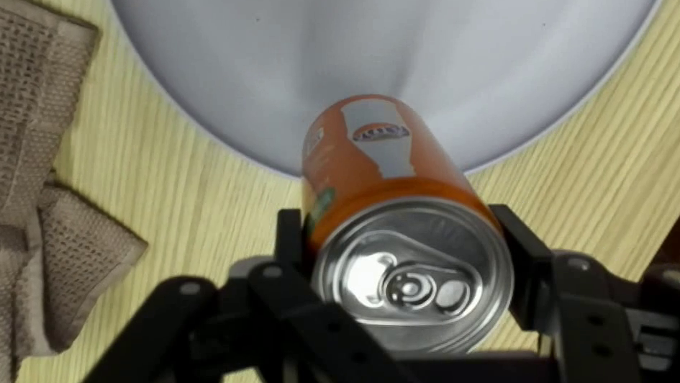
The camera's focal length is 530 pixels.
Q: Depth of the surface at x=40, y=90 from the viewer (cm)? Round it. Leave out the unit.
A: 25
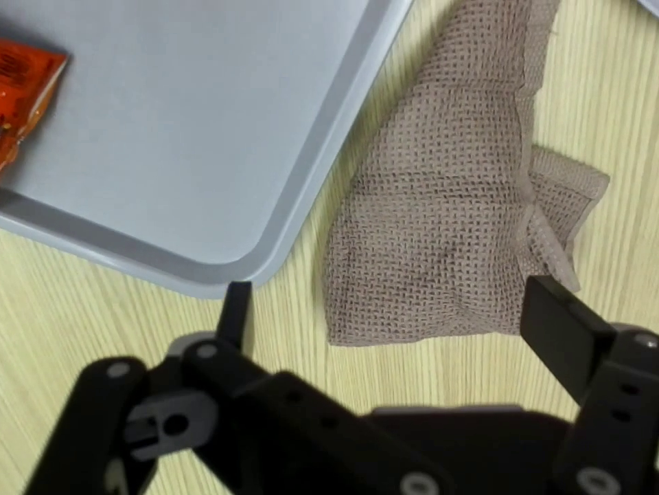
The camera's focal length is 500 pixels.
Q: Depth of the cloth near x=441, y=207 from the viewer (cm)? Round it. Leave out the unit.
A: 29
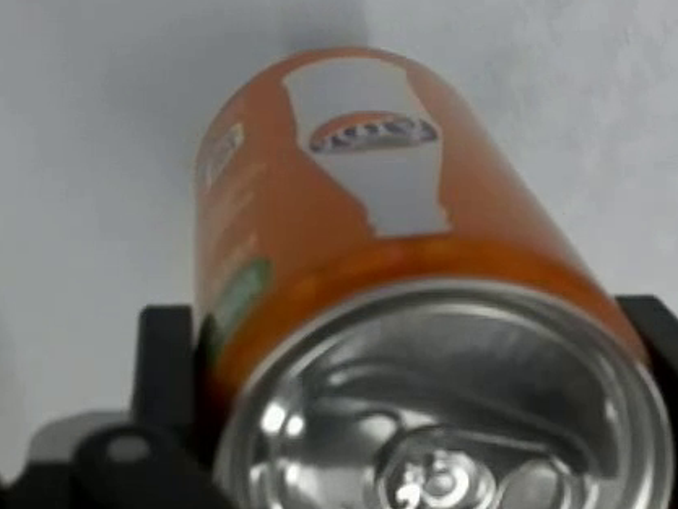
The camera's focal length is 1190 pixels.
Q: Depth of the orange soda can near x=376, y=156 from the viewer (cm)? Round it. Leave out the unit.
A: 17
